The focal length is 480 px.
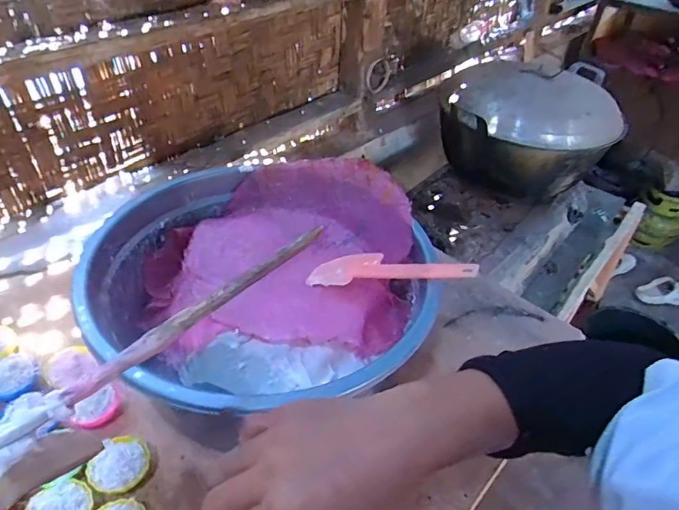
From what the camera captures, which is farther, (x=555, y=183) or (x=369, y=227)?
(x=555, y=183)

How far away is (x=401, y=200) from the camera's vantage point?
64.6 centimetres

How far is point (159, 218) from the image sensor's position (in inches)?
26.05

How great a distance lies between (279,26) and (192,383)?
2.676ft

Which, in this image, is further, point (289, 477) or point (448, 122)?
point (448, 122)

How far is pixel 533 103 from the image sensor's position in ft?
3.442

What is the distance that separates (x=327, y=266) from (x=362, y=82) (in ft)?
2.505

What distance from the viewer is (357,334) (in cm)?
55.9

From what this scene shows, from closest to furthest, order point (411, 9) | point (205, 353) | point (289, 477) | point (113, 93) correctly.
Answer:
point (289, 477) < point (205, 353) < point (113, 93) < point (411, 9)

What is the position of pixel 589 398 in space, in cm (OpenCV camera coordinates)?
(16.5, 9.5, 31.7)

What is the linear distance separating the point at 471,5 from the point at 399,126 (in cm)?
49.1

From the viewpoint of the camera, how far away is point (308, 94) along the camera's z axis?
127.2 centimetres

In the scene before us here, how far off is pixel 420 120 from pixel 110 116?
825 mm

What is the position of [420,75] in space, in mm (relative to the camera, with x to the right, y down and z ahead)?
(261, -579, 1549)

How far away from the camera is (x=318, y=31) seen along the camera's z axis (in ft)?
3.750

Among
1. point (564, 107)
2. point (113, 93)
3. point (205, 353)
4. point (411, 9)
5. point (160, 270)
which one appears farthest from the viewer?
point (411, 9)

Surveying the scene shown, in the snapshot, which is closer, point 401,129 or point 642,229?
point 401,129

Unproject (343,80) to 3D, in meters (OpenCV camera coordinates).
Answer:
(0.011, -0.462, 1.273)

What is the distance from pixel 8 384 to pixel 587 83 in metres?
1.223

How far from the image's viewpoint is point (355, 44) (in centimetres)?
118.3

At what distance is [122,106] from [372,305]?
2.113ft

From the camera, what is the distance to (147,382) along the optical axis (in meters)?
0.434

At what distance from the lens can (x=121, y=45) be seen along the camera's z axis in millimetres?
790
